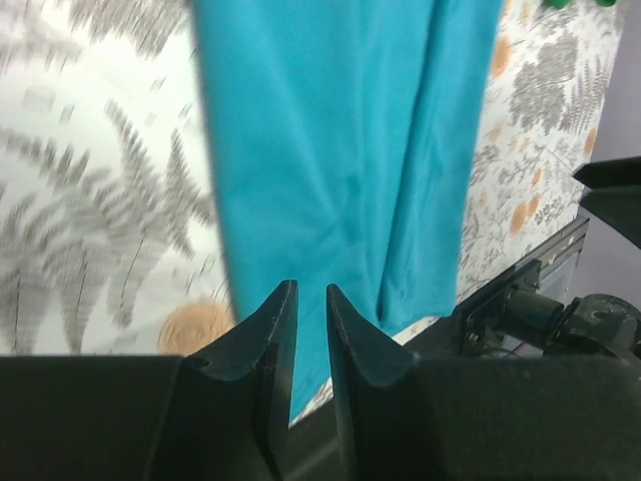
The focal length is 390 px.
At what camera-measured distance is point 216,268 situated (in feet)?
0.687

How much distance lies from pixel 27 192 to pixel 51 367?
0.143 m

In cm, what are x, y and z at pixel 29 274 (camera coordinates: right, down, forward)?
(-11.2, 1.2, 15.3)

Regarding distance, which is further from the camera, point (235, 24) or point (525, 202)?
point (525, 202)

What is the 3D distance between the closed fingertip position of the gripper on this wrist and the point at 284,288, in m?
0.016

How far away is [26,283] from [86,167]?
0.051 meters

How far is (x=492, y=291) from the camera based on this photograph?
468mm

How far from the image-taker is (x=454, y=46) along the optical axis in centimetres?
28.0

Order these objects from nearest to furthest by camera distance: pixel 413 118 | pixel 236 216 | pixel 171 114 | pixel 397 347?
pixel 397 347
pixel 171 114
pixel 236 216
pixel 413 118

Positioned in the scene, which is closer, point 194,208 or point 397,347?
point 397,347

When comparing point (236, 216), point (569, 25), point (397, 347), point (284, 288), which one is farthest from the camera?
point (569, 25)

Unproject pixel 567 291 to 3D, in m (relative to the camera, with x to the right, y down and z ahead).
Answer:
(0.471, 0.087, 0.719)

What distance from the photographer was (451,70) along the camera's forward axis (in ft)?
0.939

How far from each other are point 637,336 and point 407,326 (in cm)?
25.1

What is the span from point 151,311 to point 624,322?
17.81 inches

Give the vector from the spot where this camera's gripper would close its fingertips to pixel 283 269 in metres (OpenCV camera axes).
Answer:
(-0.015, -0.003, 0.081)

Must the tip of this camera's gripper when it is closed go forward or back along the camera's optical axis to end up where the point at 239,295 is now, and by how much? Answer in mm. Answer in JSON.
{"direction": "forward", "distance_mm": 69}

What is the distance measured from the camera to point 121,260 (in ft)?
0.575

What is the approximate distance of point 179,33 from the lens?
16.3 centimetres

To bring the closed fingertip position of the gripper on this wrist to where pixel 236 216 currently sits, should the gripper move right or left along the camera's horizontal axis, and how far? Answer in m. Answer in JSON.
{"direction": "left", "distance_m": 0.038}

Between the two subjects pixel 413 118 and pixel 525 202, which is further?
pixel 525 202

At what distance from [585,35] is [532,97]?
0.422 ft

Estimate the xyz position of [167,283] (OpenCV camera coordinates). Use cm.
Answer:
(-7.1, 1.9, 19.3)

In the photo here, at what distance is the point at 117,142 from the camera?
160mm

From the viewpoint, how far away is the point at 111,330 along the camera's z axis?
18.1cm

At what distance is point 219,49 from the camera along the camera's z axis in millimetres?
171

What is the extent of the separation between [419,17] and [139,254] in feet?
0.735
